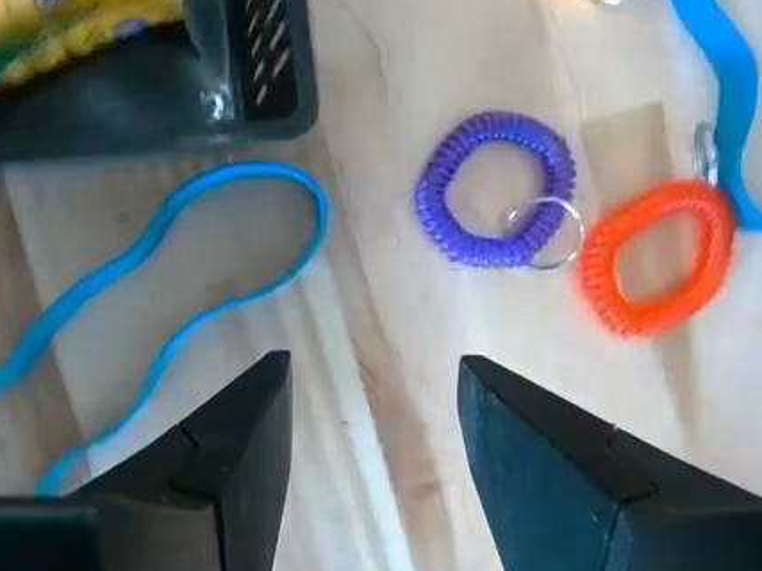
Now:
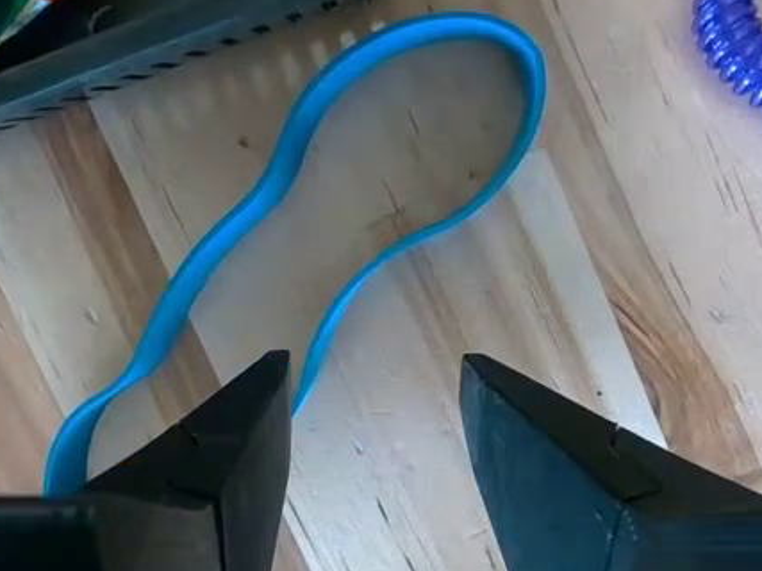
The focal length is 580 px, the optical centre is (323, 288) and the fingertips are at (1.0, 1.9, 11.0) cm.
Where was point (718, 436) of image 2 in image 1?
[413, 457]
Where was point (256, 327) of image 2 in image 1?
[105, 351]
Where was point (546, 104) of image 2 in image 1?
[329, 227]
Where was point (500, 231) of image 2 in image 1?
[293, 307]
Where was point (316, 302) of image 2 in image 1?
[158, 336]
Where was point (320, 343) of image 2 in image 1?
[157, 366]
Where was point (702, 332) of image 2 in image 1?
[409, 390]
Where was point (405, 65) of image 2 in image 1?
[245, 186]
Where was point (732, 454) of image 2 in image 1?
[421, 470]
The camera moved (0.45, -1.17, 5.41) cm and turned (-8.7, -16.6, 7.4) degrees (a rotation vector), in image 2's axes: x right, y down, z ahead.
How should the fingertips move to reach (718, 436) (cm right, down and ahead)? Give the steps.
Match in image 1: (413, 457)
Lens distortion: small
Corrected for the turn = (413, 457) rotated by (8.7, 16.6, -7.4) degrees = (610, 351)
Parallax in x = 610 − 718 = -108 px
Pixels from centre = 610 − 323 = 287 px
Depth = (focal length × move right − pixels from centre × move ahead) / parallax = (580 × 0.45 − 287 × 5.41) / (-108) = (261 − 1552.67) / (-108) = -1291.67 / (-108) = 12.0 cm
Right of the camera = (x − centre x) × depth / focal length = (718 − 323) × 12.0 / 580 = 8.2 cm
Down from the camera = (y − centre y) × depth / focal length = (436 − 288) × 12.0 / 580 = 3.1 cm
From the fingertips = (right, down, depth) − fingertips = (8.2, 3.1, 12.0) − (1.0, 1.9, 11.0) = (7.2, 1.2, 1.0) cm
Between the fingers? no
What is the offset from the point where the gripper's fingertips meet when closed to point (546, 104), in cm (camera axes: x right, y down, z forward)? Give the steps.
Match in image 1: (329, 227)
Lens distortion: small
Corrected for the turn = (329, 227) rotated by (8.7, 16.6, -7.4) degrees = (490, 119)
Parallax in x = 490 − 546 = -56 px
Pixels from centre = 490 − 323 = 167 px
Depth = (focal length × move right − pixels from centre × move ahead) / parallax = (580 × 0.45 − 167 × 5.41) / (-56) = (261 − 903.47) / (-56) = -642.47 / (-56) = 11.5 cm
Right of the camera = (x − centre x) × depth / focal length = (546 − 323) × 11.5 / 580 = 4.4 cm
Down from the camera = (y − centre y) × depth / focal length = (104 − 288) × 11.5 / 580 = -3.6 cm
From the fingertips = (right, down, depth) − fingertips = (4.4, -3.6, 11.5) − (1.0, 1.9, 11.0) = (3.4, -5.5, 0.5) cm
Between the fingers? no
